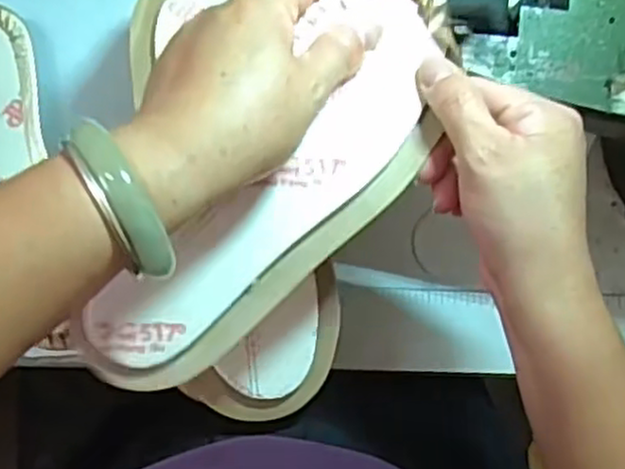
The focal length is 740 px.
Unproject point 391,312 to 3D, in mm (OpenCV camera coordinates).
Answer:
(56, 55, 514)

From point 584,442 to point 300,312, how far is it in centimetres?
17.0

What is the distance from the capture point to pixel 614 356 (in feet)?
1.054

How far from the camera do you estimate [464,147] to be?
1.072 ft

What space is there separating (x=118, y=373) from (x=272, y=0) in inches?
7.37

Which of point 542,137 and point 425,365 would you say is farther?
point 425,365

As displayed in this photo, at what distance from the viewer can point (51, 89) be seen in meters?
0.530

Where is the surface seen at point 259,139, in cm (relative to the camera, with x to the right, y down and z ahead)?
(-2.1, -3.8, 29.7)

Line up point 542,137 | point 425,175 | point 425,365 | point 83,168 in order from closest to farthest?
point 83,168 → point 542,137 → point 425,175 → point 425,365

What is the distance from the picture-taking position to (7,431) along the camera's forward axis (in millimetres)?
1136

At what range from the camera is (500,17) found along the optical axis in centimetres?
36.9

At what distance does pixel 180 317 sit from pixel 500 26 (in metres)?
0.213

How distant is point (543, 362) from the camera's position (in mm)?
327

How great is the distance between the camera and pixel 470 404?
0.495 m

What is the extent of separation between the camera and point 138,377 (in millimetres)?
354

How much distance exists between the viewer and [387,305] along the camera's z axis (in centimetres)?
51.5

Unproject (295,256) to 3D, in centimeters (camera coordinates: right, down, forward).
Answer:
(-0.8, 1.1, 35.1)

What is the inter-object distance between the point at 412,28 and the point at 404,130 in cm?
4.9

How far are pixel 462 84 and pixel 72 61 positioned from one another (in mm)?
316

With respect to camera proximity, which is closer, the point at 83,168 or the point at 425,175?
the point at 83,168

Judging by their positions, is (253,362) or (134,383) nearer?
(134,383)

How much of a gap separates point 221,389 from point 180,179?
173mm

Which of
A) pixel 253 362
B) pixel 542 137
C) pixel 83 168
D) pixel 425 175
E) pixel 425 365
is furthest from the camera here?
pixel 425 365
